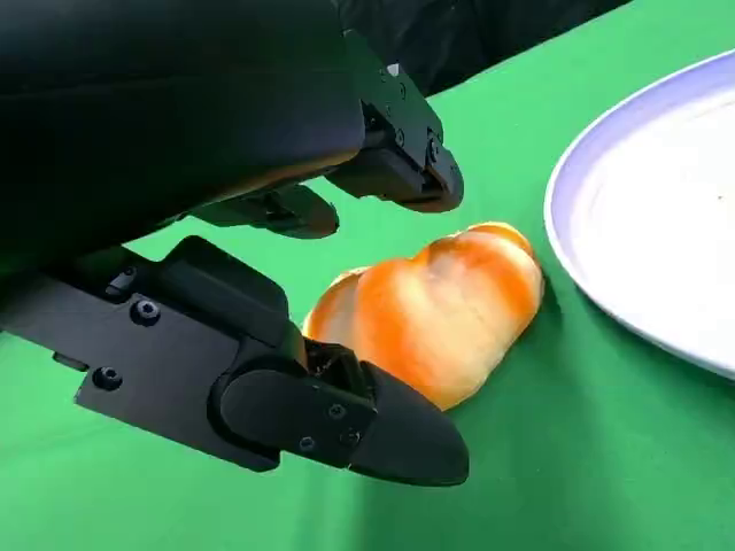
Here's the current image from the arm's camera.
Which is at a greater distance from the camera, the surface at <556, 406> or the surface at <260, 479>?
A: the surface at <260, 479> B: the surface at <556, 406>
A
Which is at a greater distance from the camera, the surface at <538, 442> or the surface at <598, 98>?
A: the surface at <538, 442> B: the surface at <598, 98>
B
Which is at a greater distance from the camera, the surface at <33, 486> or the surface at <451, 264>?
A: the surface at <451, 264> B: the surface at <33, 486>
B
